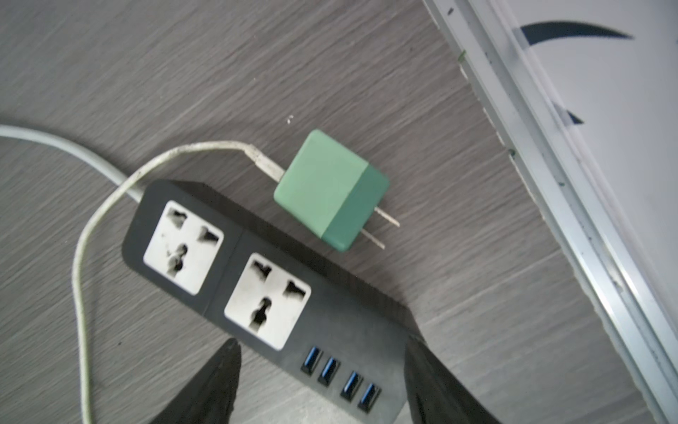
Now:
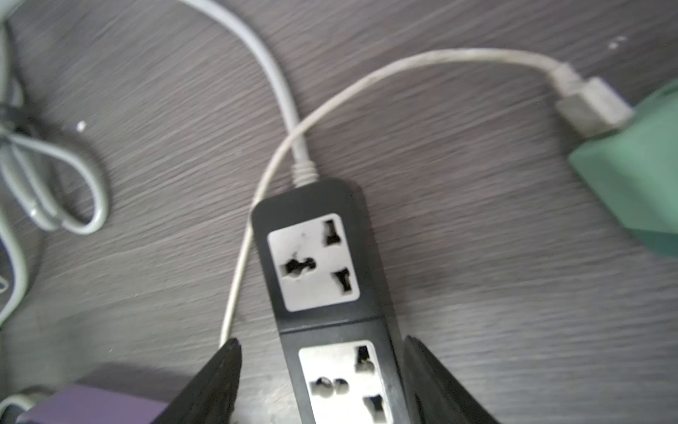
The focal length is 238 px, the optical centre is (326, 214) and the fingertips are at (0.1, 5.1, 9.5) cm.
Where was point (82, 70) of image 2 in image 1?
out of view
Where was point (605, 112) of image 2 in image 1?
[270, 173]
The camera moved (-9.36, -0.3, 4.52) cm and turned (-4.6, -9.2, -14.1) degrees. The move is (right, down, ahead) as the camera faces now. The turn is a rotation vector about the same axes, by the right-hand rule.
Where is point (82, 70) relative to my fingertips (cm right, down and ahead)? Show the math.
Same point in image 1: out of view, so can't triangulate
Depth ≈ 17.2 cm
Right of the camera ≈ -17.7 cm
Down from the camera ≈ -9.7 cm
From the fingertips = (right, down, depth) - fingertips = (-17.7, -9.7, 17.2) - (0.1, 5.1, 9.5) = (-17.8, -14.8, 7.7) cm
Between the fingers? no
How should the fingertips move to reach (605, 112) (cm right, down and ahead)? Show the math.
Same point in image 1: (270, 173)
Lens distortion: small
Without the rotation = (270, 173) rotated by (4.6, 9.2, 14.1) degrees = (322, 146)
Shift in x = 322 - 605 = -283 px
Pixels from centre = 322 - 326 = -4 px
Depth = (focal length · move right - pixels from centre · move ahead) / shift = (238 · (-9.36) - (-4) · 4.52) / (-283) = (-2227.68 - (-18.08)) / (-283) = -2209.6 / (-283) = 7.8 cm
Right of the camera ≈ 9.2 cm
Down from the camera ≈ -3.1 cm
From the fingertips = (right, down, depth) - fingertips = (9.2, -3.1, 7.8) - (0.1, 5.1, 9.5) = (9.1, -8.2, -1.7) cm
Between the fingers? no
